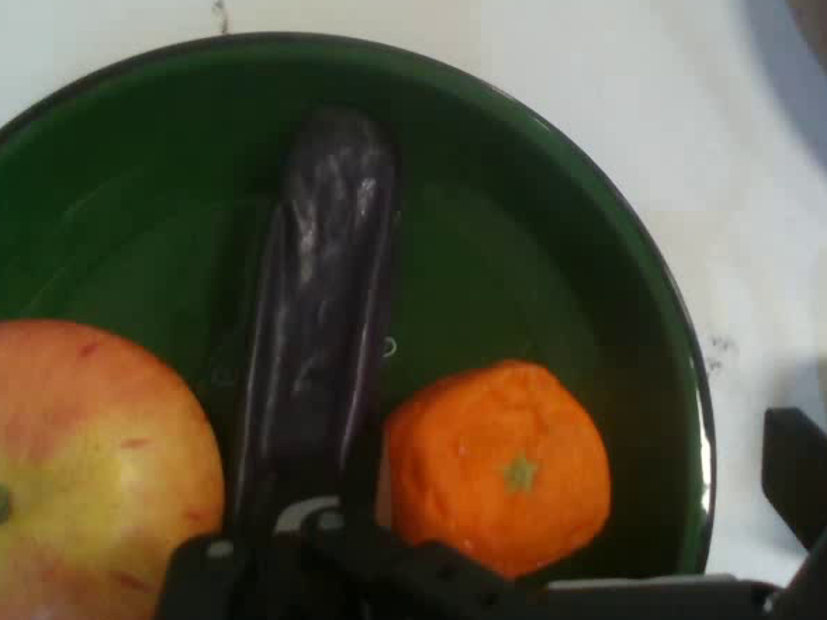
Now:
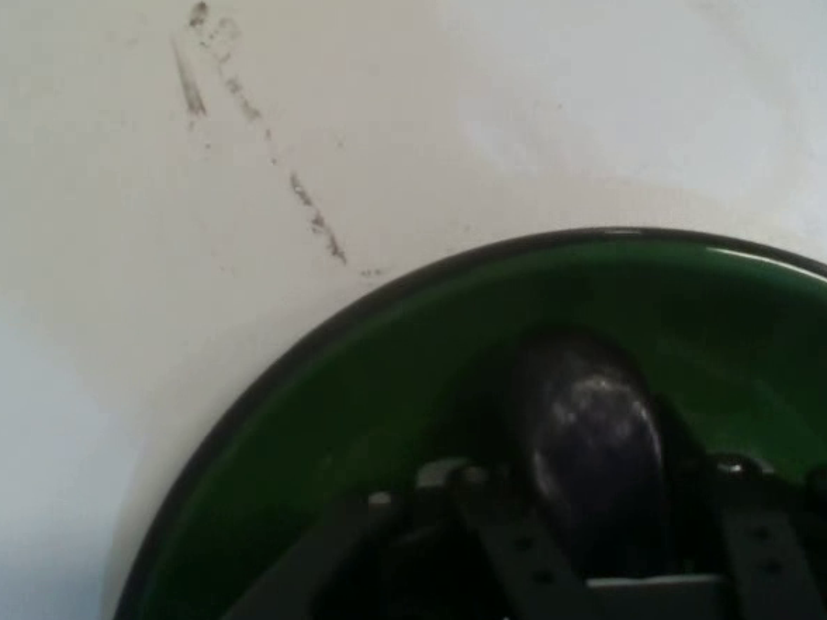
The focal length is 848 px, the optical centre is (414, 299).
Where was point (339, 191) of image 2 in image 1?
out of view
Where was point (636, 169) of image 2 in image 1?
[474, 59]
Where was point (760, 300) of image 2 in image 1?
[516, 150]
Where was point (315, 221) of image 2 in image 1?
[217, 2]
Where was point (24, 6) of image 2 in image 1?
out of view
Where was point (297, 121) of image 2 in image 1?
out of view
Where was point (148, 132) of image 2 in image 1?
out of view
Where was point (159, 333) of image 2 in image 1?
[60, 35]
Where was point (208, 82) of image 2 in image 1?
out of view
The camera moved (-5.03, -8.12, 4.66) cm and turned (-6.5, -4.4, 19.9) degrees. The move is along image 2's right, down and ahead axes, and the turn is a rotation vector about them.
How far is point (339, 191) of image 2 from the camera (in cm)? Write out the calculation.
In image 1: out of view, so can't triangulate
Depth by eye: about 22.1 cm
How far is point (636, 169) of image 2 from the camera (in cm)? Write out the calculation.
In image 1: (474, 59)
Lens distortion: small
Corrected for the turn = (474, 59) rotated by (6.5, 4.4, -19.9) degrees = (436, -66)
Parallax in y = -66 - 169 = -235 px
Pixels from centre = -66 - 299 = -365 px
Depth = (focal length * move down - pixels from centre * move ahead) / parallax = (848 * (-8.12) - (-365) * 4.66) / (-235) = (-6885.76 - (-1700.9)) / (-235) = -5184.86 / (-235) = 22.1 cm
